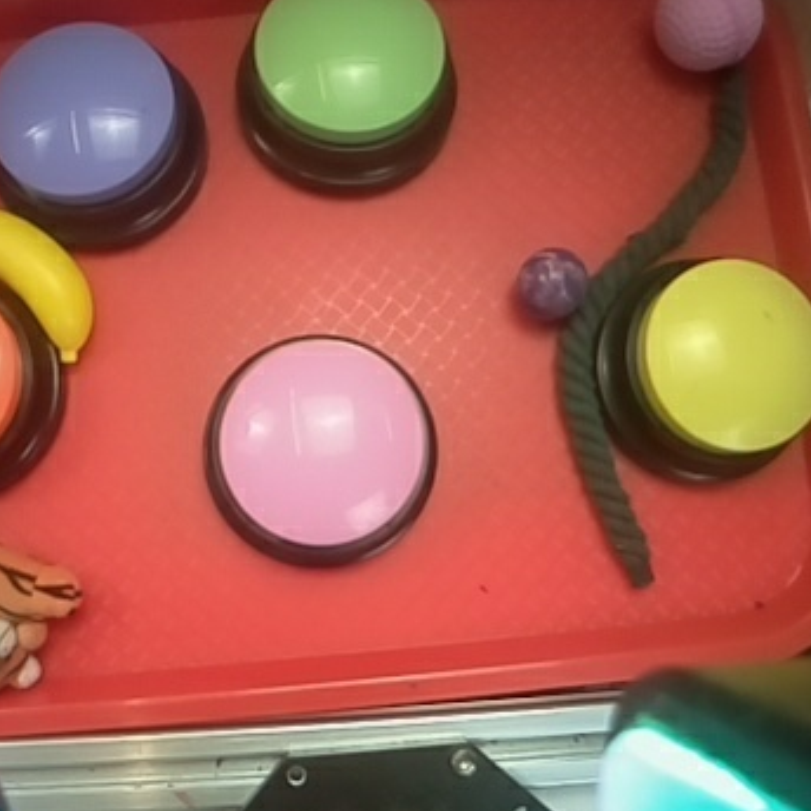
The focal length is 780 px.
(1) Width across the ball, please. Tell me briefly.
Solution: Approximately 27mm.
